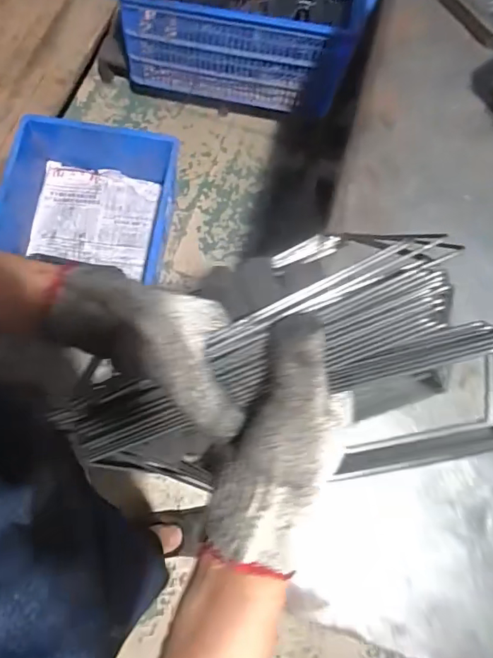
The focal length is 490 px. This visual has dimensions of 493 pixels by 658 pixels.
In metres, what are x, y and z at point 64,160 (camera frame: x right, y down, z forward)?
(-0.548, -0.502, 1.311)

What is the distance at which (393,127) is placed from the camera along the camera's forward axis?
681mm

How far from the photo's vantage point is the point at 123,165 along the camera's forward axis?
51.24 inches

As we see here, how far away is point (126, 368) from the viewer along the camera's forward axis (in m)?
0.293

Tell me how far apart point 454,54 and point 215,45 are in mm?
662

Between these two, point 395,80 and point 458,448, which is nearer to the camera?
point 458,448

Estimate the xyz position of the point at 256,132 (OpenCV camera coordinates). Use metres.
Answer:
(0.003, -0.617, 1.476)

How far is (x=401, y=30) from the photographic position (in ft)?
2.410

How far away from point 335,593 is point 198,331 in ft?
1.321

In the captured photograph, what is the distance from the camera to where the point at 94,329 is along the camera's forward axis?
0.920ft

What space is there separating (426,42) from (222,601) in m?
0.768

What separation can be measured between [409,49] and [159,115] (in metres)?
0.912

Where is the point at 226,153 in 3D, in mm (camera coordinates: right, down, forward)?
(-86, -541, 1432)

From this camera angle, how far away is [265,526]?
10.54 inches

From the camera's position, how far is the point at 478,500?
1.954 ft

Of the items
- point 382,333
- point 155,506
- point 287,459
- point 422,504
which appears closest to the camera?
point 287,459

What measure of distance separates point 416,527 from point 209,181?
1099 millimetres

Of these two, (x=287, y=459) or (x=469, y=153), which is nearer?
(x=287, y=459)

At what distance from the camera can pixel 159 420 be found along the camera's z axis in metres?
0.322

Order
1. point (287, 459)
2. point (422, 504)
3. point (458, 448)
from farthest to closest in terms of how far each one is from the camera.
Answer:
point (422, 504) → point (458, 448) → point (287, 459)

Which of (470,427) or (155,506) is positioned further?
(155,506)

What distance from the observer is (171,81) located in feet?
4.232

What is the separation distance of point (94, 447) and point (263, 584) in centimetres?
13.3
